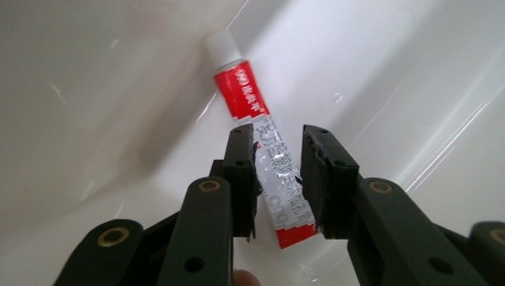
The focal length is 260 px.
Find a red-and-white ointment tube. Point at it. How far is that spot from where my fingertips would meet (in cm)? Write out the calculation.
Where the fingertips would meet: pixel (275, 147), depth ≈ 11.2 cm
Red-and-white ointment tube: pixel (279, 198), depth ≈ 13.9 cm
Forward = object depth − fingertip depth = 13.9 − 11.2 = 2.7 cm
Right of the fingertips ≈ 0.4 cm
Down from the fingertips ≈ 2.8 cm
Total distance = √(forward² + right² + down²) = √(2.7² + 0.4² + 2.8²) = 3.9 cm
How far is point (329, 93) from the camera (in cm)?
15.3
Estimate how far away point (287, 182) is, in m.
0.14
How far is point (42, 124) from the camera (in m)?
0.15
